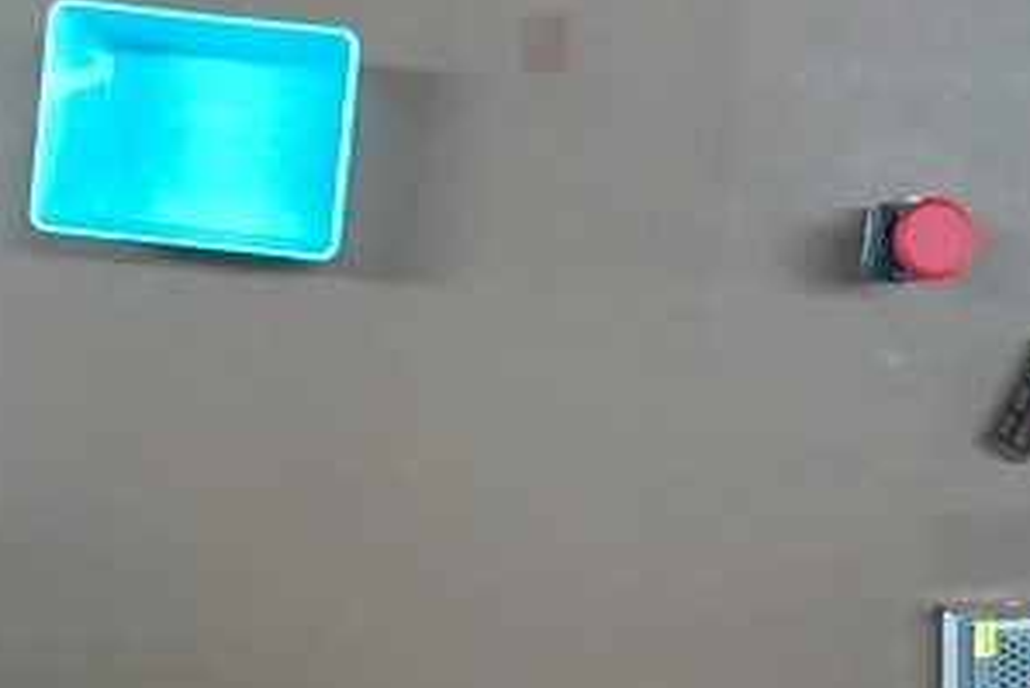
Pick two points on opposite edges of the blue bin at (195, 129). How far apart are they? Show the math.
Real span ≈ 14.9 cm
Opposite edges: (40, 112), (349, 147)
Apparent span = √((349 - 40)² + (147 - 112)²) = 311 px
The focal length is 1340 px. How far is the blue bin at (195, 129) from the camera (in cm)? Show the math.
Distance = focal length · real span / apparent span = 1340 · 14.9 / 311 = 64.2 cm
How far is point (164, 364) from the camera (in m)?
0.69
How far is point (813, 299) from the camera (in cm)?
70.1
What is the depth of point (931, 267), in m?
0.62
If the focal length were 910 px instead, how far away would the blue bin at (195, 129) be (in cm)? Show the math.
Distance = focal length · real span / apparent span = 910 · 14.9 / 311 = 43.6 cm
